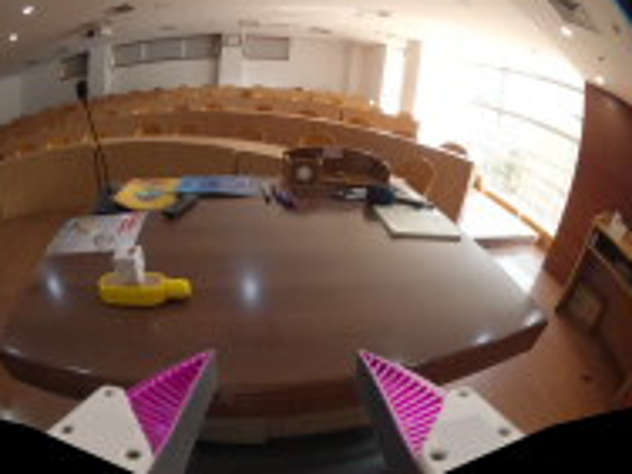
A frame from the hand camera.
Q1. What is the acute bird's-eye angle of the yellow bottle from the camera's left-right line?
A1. About 15°

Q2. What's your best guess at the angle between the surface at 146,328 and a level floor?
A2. About 0°

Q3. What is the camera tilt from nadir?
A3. About 62°

